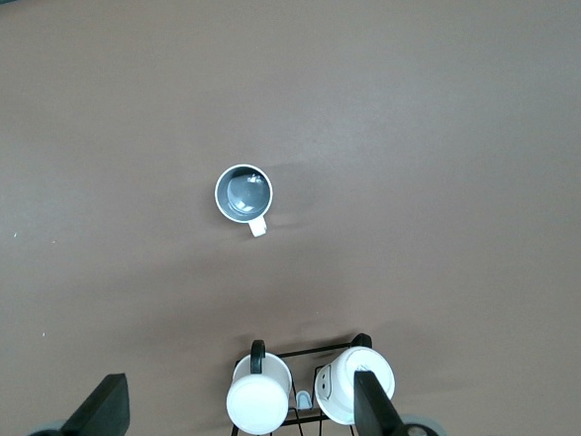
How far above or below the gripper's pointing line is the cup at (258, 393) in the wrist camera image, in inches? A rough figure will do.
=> 8 inches down
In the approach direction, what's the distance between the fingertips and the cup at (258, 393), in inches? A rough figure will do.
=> About 13 inches
